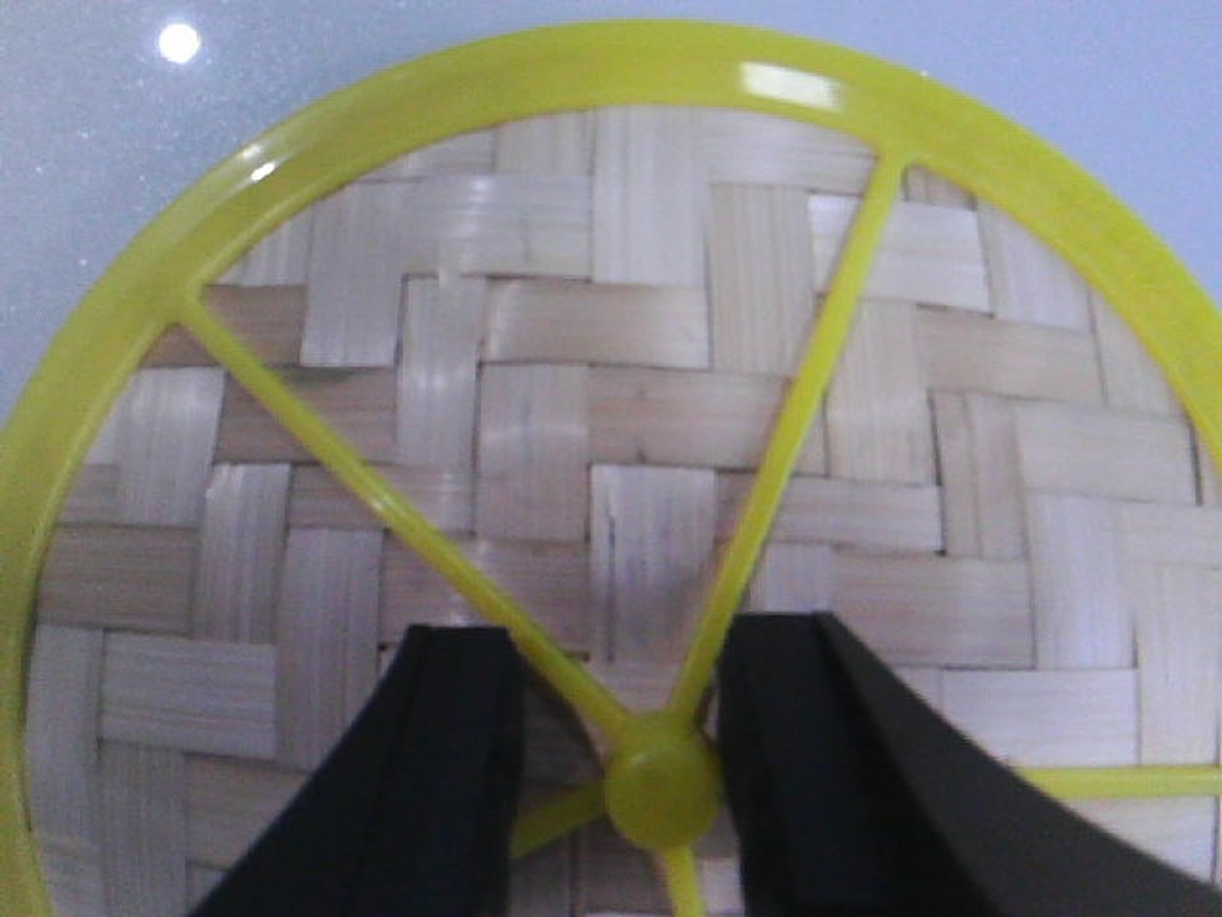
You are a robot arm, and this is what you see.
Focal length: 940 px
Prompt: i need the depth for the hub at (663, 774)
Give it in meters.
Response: 0.113 meters

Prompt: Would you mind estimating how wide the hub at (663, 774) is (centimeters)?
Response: 1.4 centimeters

